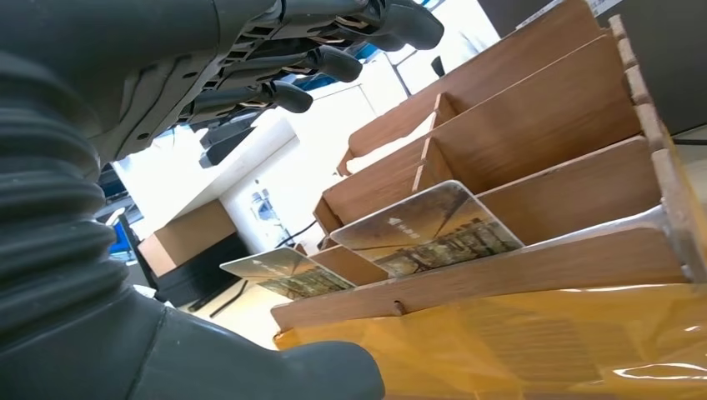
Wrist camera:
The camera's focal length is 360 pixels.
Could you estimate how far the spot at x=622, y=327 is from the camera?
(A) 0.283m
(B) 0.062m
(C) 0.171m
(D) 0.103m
D

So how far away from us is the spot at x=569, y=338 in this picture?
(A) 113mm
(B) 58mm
A

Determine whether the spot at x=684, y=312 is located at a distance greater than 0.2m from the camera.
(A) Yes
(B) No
B

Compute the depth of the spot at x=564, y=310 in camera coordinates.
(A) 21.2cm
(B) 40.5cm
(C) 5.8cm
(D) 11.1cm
D

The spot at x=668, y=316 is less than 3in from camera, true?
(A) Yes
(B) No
B

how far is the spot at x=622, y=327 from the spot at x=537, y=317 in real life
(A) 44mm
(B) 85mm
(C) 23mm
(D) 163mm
C

